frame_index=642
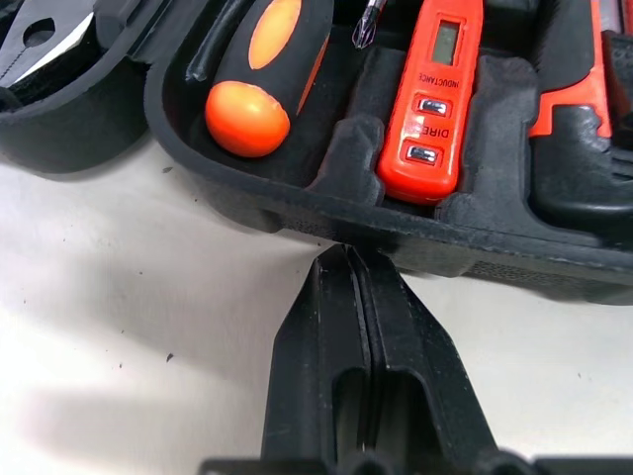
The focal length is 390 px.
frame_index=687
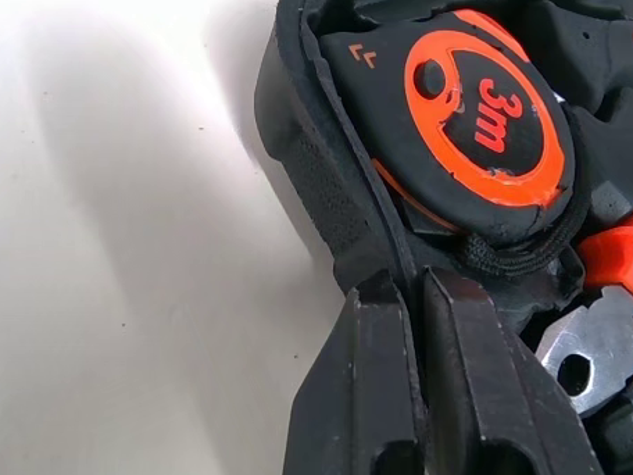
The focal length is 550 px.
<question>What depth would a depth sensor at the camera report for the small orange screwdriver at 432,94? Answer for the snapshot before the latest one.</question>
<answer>The distance between the lens and the small orange screwdriver at 432,94 is 97 mm.</answer>
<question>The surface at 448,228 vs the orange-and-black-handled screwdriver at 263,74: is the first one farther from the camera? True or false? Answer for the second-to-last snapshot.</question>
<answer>false</answer>
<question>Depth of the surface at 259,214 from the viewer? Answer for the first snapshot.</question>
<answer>Along the camera's viewing axis, the surface at 259,214 is 89 mm out.</answer>
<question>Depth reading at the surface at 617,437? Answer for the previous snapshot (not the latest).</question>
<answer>The z-distance from the camera to the surface at 617,437 is 88 mm.</answer>
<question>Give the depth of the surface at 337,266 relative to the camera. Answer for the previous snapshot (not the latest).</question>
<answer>As far as I can tell, the surface at 337,266 is 81 mm from the camera.</answer>
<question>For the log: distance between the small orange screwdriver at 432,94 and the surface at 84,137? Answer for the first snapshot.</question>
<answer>As the crow flies, the small orange screwdriver at 432,94 to the surface at 84,137 is 89 mm.</answer>
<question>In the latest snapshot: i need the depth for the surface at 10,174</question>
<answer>The depth of the surface at 10,174 is 106 mm.</answer>
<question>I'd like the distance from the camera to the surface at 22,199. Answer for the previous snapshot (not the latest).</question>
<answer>The surface at 22,199 lies at roughly 112 mm from the camera.</answer>
